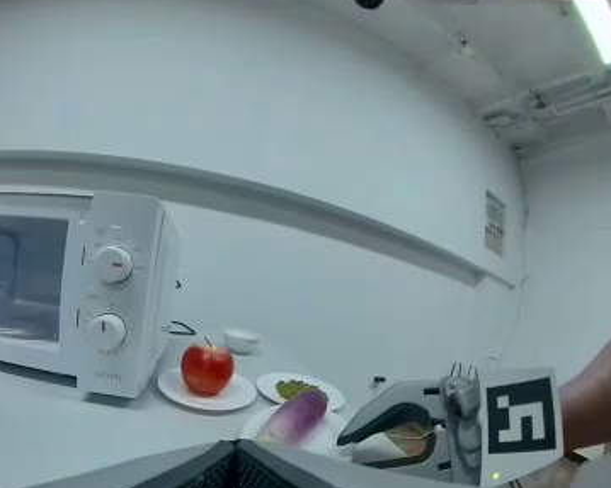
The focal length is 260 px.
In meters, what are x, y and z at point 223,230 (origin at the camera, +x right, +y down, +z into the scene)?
(-0.454, -0.089, 1.431)

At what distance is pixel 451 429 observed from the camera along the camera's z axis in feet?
0.602

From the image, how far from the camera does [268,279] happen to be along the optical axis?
1510mm

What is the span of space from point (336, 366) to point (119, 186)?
177.2 cm

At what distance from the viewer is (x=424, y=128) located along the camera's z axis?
207.6 cm

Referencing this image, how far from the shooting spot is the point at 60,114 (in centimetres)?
99.6

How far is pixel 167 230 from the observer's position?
0.325m

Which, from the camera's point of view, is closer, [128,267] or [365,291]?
[128,267]

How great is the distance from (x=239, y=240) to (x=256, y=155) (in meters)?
0.481

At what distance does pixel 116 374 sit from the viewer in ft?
0.710

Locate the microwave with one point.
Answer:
(41,284)

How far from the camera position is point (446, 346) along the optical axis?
7.185ft

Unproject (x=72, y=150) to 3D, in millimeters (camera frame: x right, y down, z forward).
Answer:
(-1137, -574, 1010)

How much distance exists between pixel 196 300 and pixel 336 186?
105.8 centimetres

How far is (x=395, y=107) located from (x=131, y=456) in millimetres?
2342

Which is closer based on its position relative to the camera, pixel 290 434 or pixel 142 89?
pixel 290 434

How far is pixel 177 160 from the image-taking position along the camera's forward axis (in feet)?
4.068

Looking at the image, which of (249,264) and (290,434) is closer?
(290,434)
